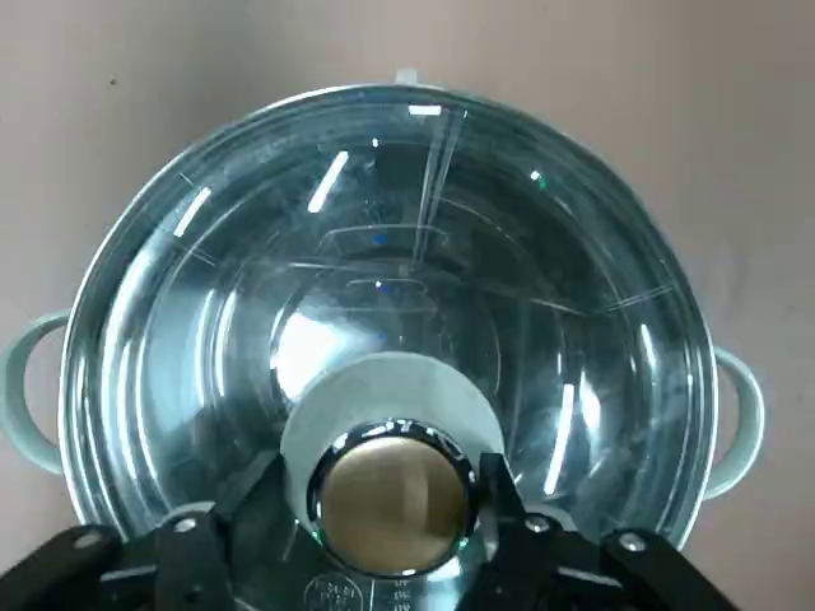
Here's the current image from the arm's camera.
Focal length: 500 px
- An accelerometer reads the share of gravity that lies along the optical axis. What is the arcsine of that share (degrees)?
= 85
